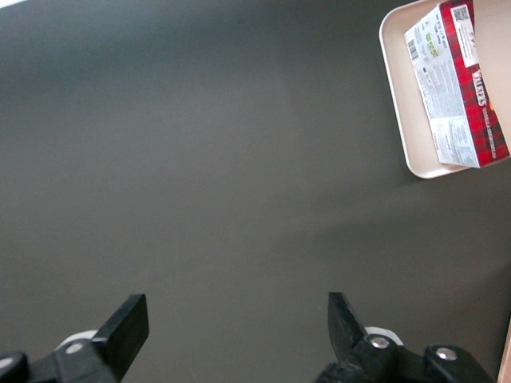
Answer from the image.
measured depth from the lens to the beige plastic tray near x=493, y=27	46.6 centimeters
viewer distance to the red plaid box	41.0 centimeters
